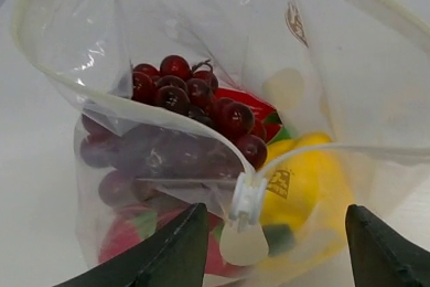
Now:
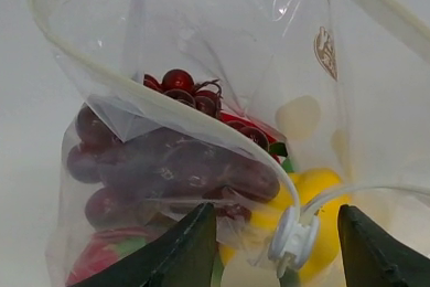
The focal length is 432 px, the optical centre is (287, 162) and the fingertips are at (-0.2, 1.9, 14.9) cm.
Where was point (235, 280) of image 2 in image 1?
[231, 246]
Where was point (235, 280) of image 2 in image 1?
[231, 246]
